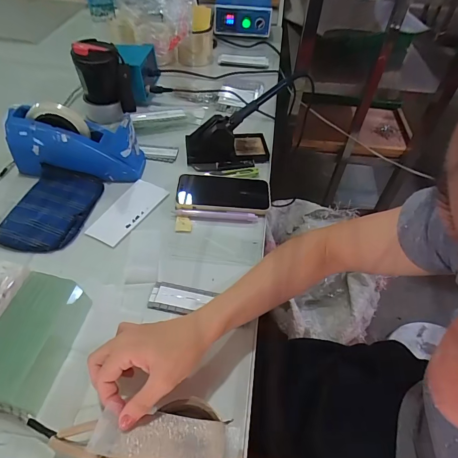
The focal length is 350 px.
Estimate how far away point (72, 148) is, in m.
0.562
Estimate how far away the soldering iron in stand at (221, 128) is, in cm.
64.0
